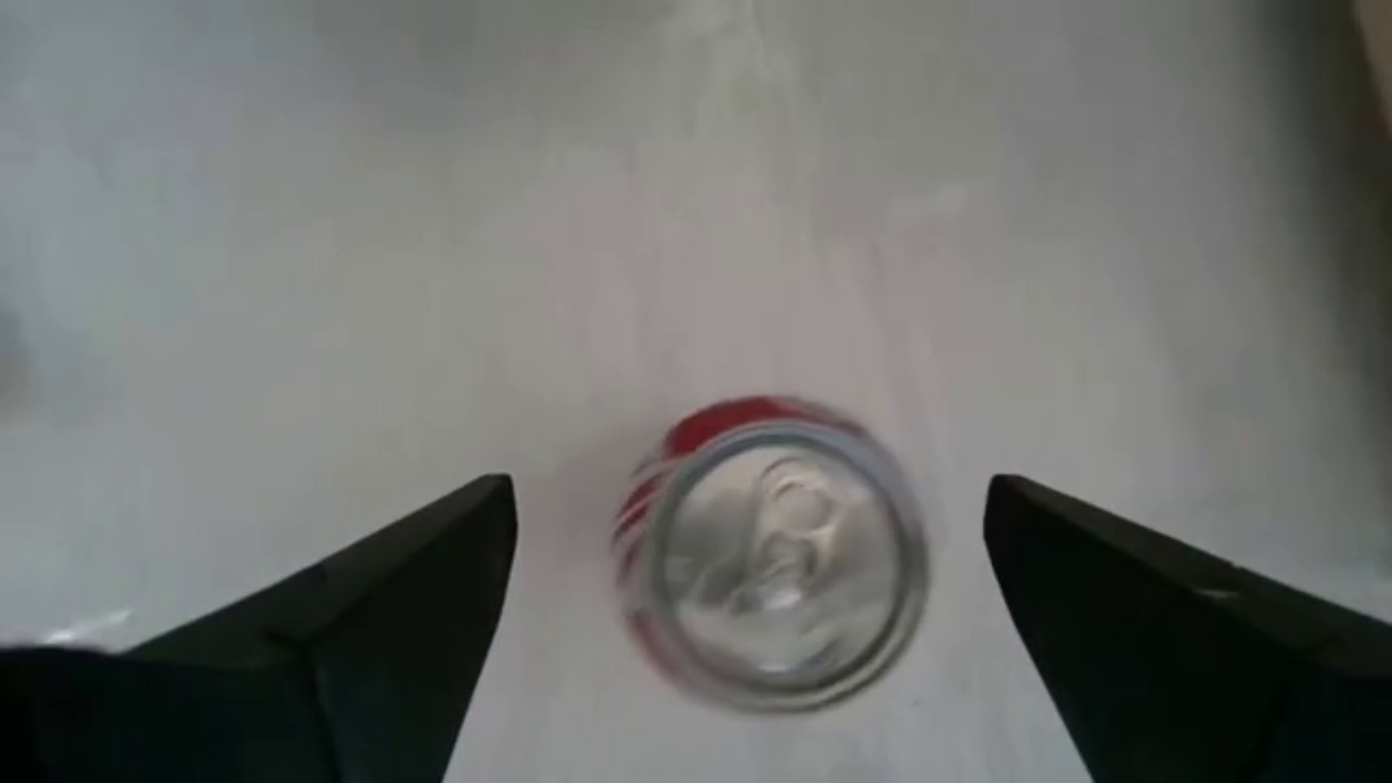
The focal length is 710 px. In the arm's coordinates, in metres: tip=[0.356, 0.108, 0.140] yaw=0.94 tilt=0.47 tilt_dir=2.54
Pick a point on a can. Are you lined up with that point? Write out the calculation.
Can: pixel (771, 551)
Spot straight below the gripper: (730, 486)
Gap right in the picture ≈ 0.015 m
Gap up in the picture ≈ -0.022 m
Picture right, in the arm's axes = (cos(yaw), sin(yaw)) = (cos(0.94), sin(0.94)) = (0.590, 0.808)
Picture up, in the arm's axes = (-sin(yaw), cos(yaw)) = (-0.808, 0.590)
Move = gap right × picture right + gap up × picture up = 0.015 × (0.590, 0.808) + (-0.022) × (-0.808, 0.590) = (0.027, -0.001) m
Goal = tip + move = (0.356, 0.108) + (0.027, -0.001) = (0.383, 0.107) m
Length of the move = √(0.027² + (-0.001)²) = 0.027 m
Lined up (within 0.02 m)? 0.027 ≥ 0.02, so no
